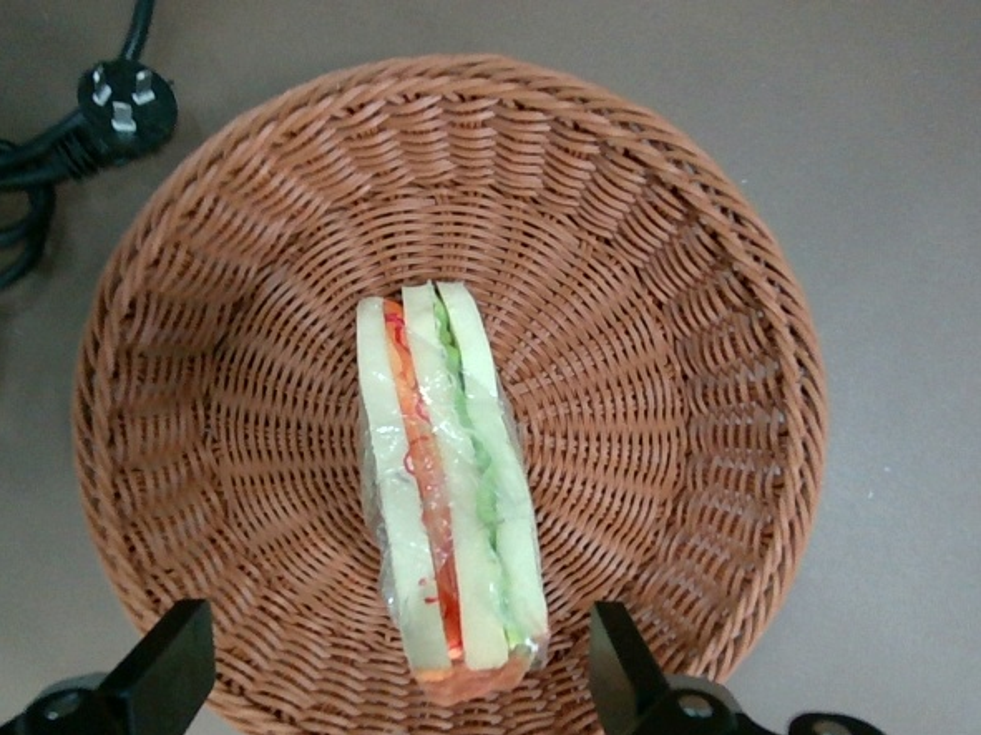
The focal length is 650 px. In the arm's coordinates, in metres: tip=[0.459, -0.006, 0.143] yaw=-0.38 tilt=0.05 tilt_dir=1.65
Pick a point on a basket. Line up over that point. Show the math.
Basket: at (664, 332)
Going straight down, the gripper lands at: (416, 565)
Gap right in the image ~ 0.103 m
Gap up in the image ~ 0.070 m
Image right, in the arm's axes = (cos(yaw), sin(yaw)) = (cos(-0.38), sin(-0.38)) = (0.929, -0.371)
Image up, in the arm's axes = (-sin(yaw), cos(yaw)) = (0.371, 0.929)
Move = gap right * image right + gap up * image up = 0.103 * (0.929, -0.371) + 0.070 * (0.371, 0.929) = (0.122, 0.027) m
New position = tip + move = (0.459, -0.006) + (0.122, 0.027) = (0.581, 0.021) m
Length of the move = sqrt(0.122**2 + 0.027**2) = 0.125 m
Lined up before the move (within 0.02 m)? 0.125 >= 0.02, so no
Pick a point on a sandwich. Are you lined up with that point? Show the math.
Sandwich: at (445, 483)
Going straight down, the gripper lands at: (416, 565)
Gap right in the image ~ 0.009 m
Gap up in the image ~ 0.022 m
Image right, in the arm's axes = (cos(yaw), sin(yaw)) = (cos(-0.38), sin(-0.38)) = (0.929, -0.371)
Image up, in the arm's axes = (-sin(yaw), cos(yaw)) = (0.371, 0.929)
Move = gap right * image right + gap up * image up = 0.009 * (0.929, -0.371) + 0.022 * (0.371, 0.929) = (0.017, 0.017) m
New position = tip + move = (0.459, -0.006) + (0.017, 0.017) = (0.476, 0.011) m
Length of the move = sqrt(0.017**2 + 0.017**2) = 0.024 m
Lined up (within 0.02 m)? 0.024 >= 0.02, so no
